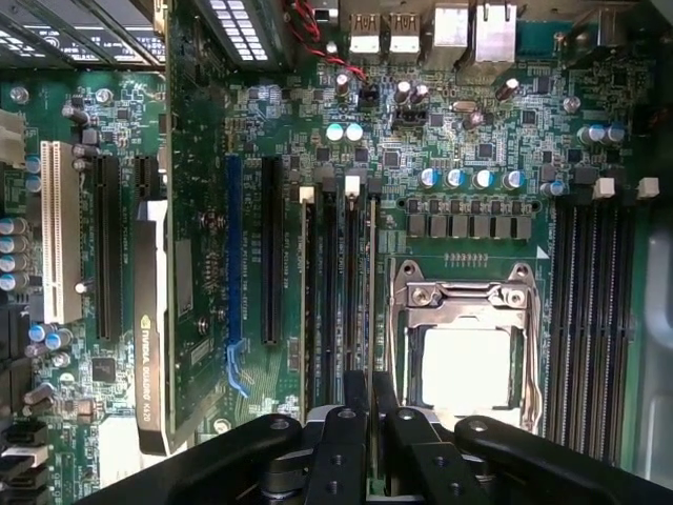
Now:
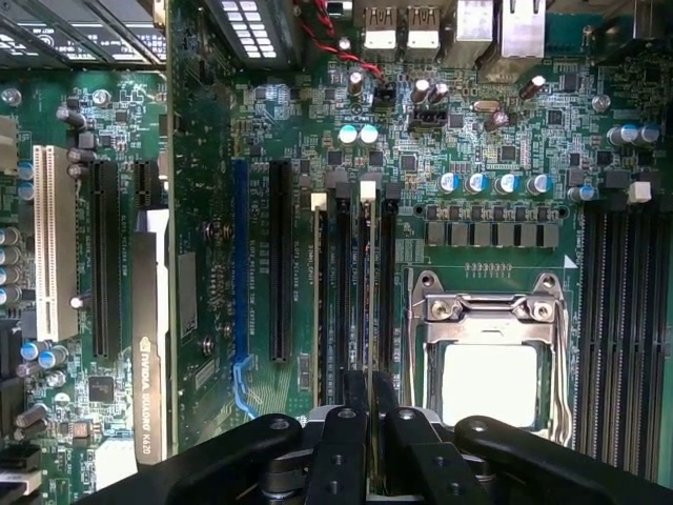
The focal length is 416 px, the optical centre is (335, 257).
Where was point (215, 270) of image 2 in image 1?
[209, 257]
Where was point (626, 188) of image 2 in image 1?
[593, 184]
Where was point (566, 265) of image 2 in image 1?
[538, 256]
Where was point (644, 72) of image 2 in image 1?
[612, 75]
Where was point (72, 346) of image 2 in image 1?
[76, 329]
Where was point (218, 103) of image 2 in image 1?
[213, 103]
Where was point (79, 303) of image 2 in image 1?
[83, 289]
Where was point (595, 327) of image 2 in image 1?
[564, 314]
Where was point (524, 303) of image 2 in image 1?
[498, 291]
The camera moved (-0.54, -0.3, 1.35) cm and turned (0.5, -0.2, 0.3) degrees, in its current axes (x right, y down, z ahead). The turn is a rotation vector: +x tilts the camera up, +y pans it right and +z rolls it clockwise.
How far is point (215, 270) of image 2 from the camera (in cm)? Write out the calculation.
In image 1: (209, 257)
Lens distortion: small
Corrected for the turn = (209, 257) rotated by (-0.5, 0.2, -0.3) degrees = (211, 261)
Parallax in y = 261 − 270 = -9 px, too small to triangulate
Depth ≈ 15.5 cm
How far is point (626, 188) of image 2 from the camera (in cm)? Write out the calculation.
In image 1: (593, 184)
Lens distortion: small
Corrected for the turn = (593, 184) rotated by (-0.5, 0.2, -0.3) degrees = (594, 186)
Parallax in x = 594 − 626 = -32 px
Pixels from centre = 594 − 335 = 259 px
Depth = (focal length × move right − pixels from centre × move ahead) ÷ parallax = (416 × (-0.54) − 259 × 1.35) ÷ (-32) = (-224.64 − 349.65) ÷ (-32) = -574.29 ÷ (-32) = 17.9 cm
